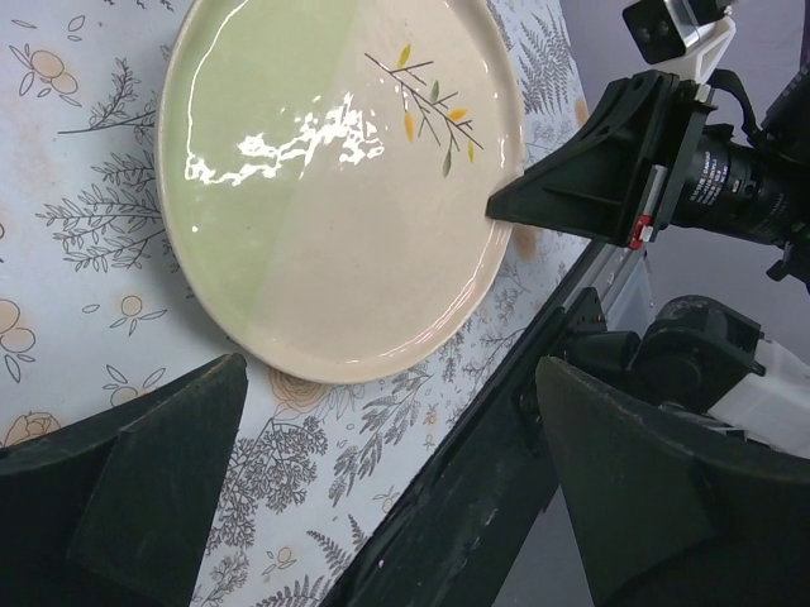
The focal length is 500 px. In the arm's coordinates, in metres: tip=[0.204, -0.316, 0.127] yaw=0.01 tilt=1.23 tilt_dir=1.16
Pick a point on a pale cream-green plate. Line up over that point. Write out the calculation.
Pale cream-green plate: pixel (338, 135)
Where the gripper would land: (209, 373)
Offset right in the image ≈ 0.030 m
Offset up in the image ≈ 0.109 m
Image right, in the arm's axes = (cos(yaw), sin(yaw)) = (cos(0.01), sin(0.01)) = (1.000, 0.010)
Image up, in the arm's axes = (-sin(yaw), cos(yaw)) = (-0.010, 1.000)
Move = offset right × image right + offset up × image up = 0.030 × (1.000, 0.010) + 0.109 × (-0.010, 1.000) = (0.029, 0.109) m
Target = tip + move = (0.204, -0.316) + (0.029, 0.109) = (0.233, -0.207) m
Distance to move = √(0.029² + 0.109²) = 0.113 m
Lined up before moving (within 0.02 m)? 0.113 ≥ 0.02, so no
